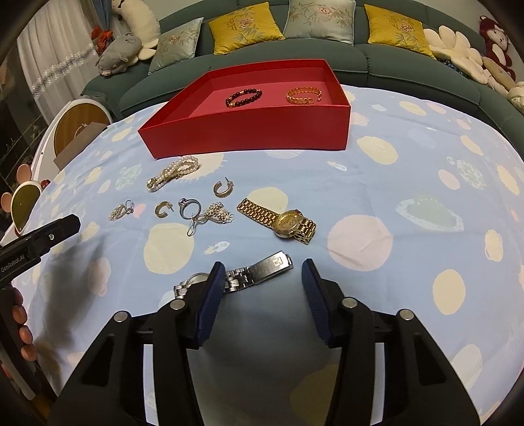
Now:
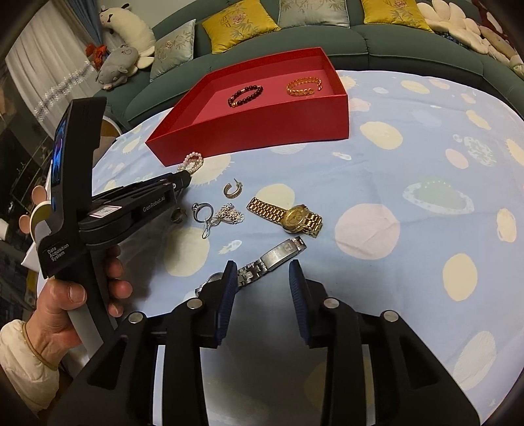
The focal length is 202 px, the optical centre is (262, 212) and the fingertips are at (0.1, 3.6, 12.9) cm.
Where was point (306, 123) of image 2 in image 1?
[304, 131]
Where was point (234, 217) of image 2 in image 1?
[223, 216]
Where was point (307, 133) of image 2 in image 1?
[304, 141]
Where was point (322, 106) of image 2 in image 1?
[322, 115]
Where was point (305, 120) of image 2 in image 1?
[303, 128]
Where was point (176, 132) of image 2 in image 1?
[169, 123]
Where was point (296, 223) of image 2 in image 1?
[289, 228]
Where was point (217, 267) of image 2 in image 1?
[201, 267]
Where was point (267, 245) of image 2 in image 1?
[256, 250]
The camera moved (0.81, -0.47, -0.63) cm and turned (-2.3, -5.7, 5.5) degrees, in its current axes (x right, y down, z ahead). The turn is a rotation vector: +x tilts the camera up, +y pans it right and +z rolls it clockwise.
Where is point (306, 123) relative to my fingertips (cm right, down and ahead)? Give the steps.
Match in image 1: (304, 131)
Lens distortion: too large to triangulate
Estimated depth ≈ 17.3 cm
Right of the camera ≈ 4.2 cm
Down from the camera ≈ -8.3 cm
From the fingertips = (right, down, depth) - fingertips = (4.2, -8.3, 17.3) - (0.1, 3.6, 12.9) = (4.1, -11.9, 4.4) cm
Between the fingers? no
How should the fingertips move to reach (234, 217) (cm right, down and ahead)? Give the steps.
Match in image 1: (223, 216)
Lens distortion: too large to triangulate
Estimated depth ≈ 16.8 cm
Right of the camera = (x - centre x) · depth / focal length = (234 - 262) · 16.8 / 202 = -2.3 cm
Down from the camera = (y - centre y) · depth / focal length = (217 - 212) · 16.8 / 202 = 0.4 cm
From the fingertips = (right, down, depth) - fingertips = (-2.3, 0.4, 16.8) - (0.1, 3.6, 12.9) = (-2.4, -3.2, 3.9) cm
Between the fingers? no
